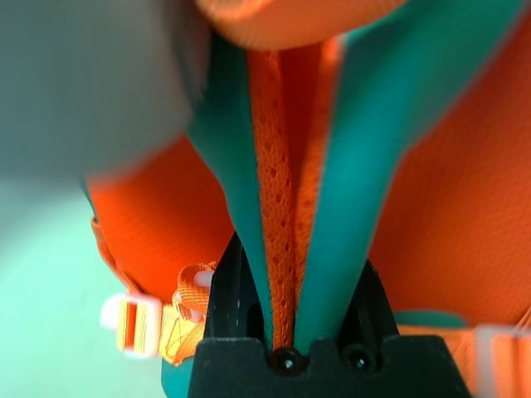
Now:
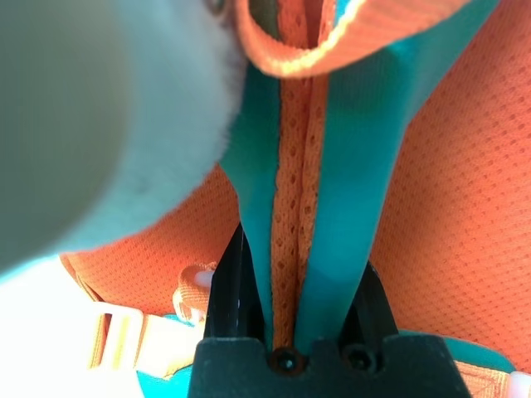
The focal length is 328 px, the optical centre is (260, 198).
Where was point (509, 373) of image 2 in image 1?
[472, 329]
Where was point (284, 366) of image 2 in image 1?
on the gripper
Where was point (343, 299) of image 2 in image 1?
on the gripper
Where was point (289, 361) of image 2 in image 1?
on the gripper
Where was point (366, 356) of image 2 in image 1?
on the gripper
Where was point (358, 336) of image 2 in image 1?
on the gripper
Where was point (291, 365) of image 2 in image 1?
on the gripper
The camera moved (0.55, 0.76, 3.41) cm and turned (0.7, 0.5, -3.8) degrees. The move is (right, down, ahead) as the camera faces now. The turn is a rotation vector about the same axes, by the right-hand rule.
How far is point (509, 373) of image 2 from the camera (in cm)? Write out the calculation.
Same point in image 1: (472, 329)
Lens distortion: small
With the camera's turn undone = (472, 329) rotated by (-0.7, -0.5, 3.8) degrees = (460, 347)
Shift in x = 460 - 509 = -49 px
Pixels from centre = 460 - 260 = 200 px
Depth = (focal length * move right - pixels from centre * move ahead) / shift = (328 * 0.55 - 200 * 3.41) / (-49) = (180.4 - 682) / (-49) = -501.6 / (-49) = 10.2 cm
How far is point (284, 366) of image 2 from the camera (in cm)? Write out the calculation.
Same point in image 1: it moves with the camera, so can't triangulate
Depth by eye: about 6.3 cm
